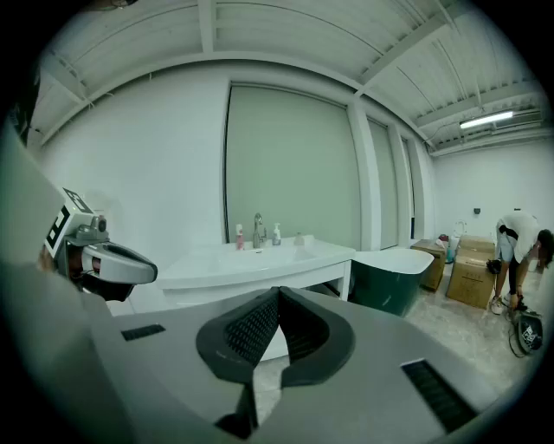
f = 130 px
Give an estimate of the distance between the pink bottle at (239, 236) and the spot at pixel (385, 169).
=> 2.41m
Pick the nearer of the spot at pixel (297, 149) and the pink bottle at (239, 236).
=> the pink bottle at (239, 236)
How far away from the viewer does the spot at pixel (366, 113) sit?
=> 1.52m
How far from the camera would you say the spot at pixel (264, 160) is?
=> 1.20m
